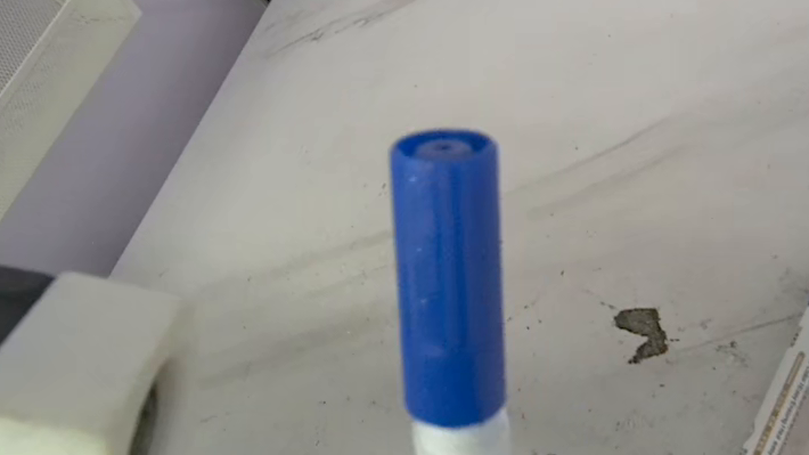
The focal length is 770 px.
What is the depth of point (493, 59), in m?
0.547
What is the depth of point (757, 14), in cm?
43.4
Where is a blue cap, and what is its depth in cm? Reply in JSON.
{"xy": [444, 168], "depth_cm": 8.7}
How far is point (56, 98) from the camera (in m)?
0.567
